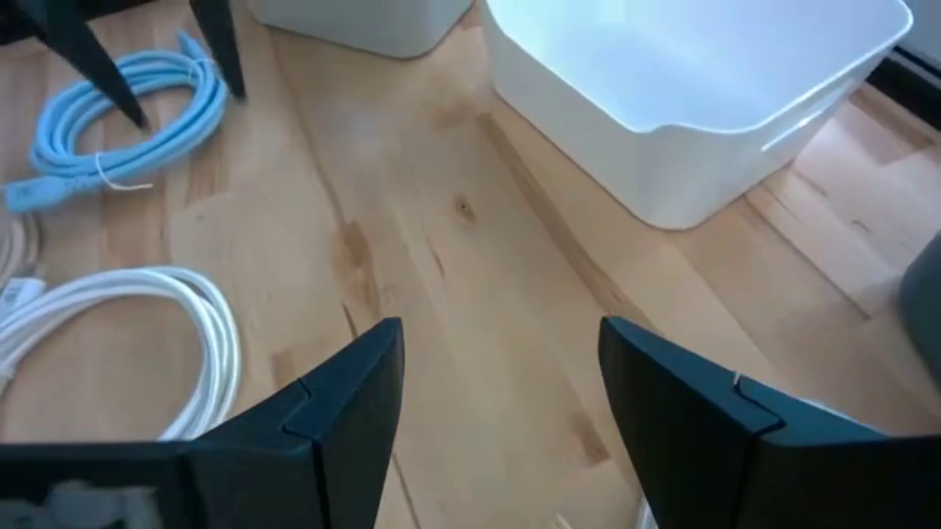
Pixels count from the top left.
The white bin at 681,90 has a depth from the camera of thirty-two centimetres.
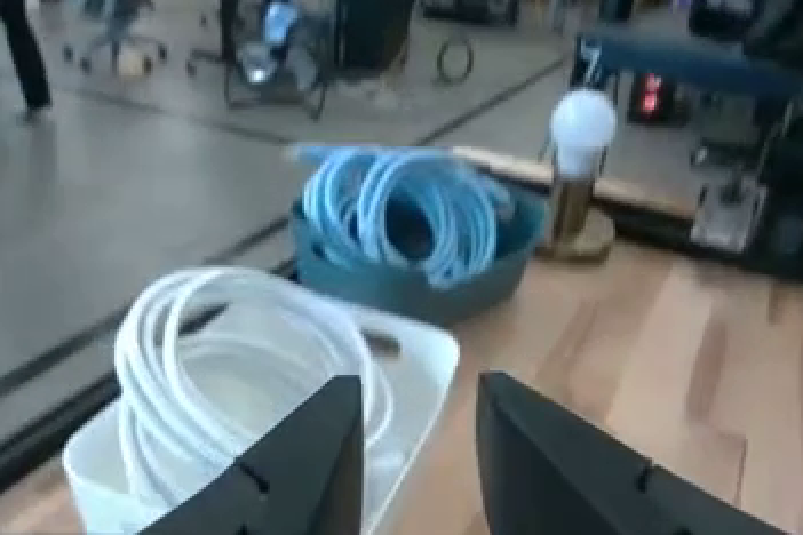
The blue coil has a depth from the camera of fifty-five centimetres.
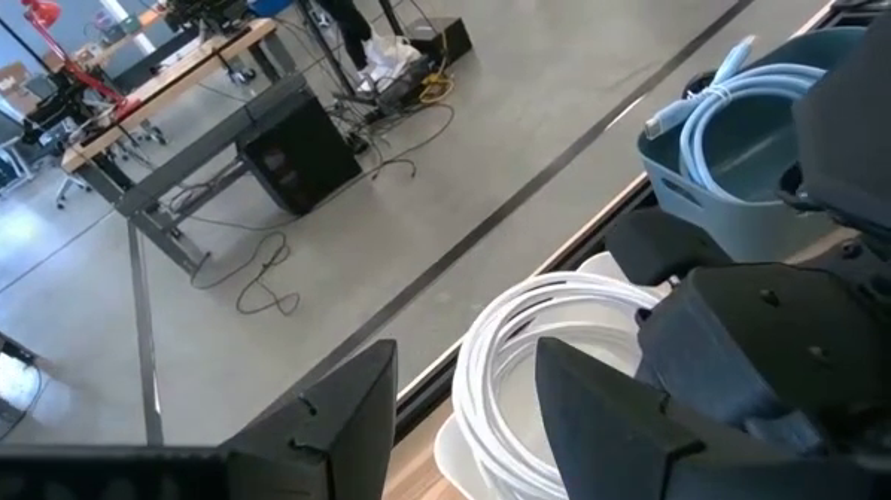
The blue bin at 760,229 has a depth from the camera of thirty-four centimetres.
